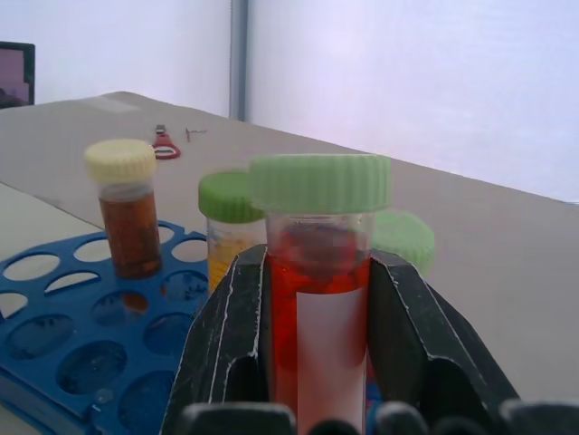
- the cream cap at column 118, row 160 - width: 3.2 cm
